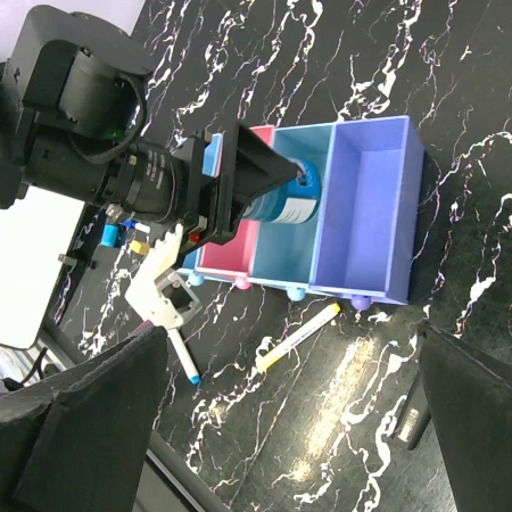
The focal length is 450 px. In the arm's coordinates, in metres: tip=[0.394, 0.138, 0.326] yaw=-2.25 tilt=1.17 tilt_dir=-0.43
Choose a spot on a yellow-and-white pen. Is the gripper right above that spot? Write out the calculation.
Yellow-and-white pen: at (298, 336)
Where the gripper would land: (464, 363)
Offset right in the picture ≈ -0.175 m
Offset up in the picture ≈ 0.036 m
Picture right, in the arm's axes = (cos(yaw), sin(yaw)) = (cos(-2.25), sin(-2.25)) = (-0.628, -0.778)
Picture up, in the arm's axes = (-sin(yaw), cos(yaw)) = (0.778, -0.628)
Move = offset right · picture right + offset up · picture up = -0.175 · (-0.628, -0.778) + 0.036 · (0.778, -0.628) = (0.138, 0.114) m
Target = tip + move = (0.394, 0.138) + (0.138, 0.114) = (0.532, 0.252) m
Length of the move = √(0.138² + 0.114²) = 0.179 m
Lined up (within 0.02 m)? 0.179 ≥ 0.02, so no
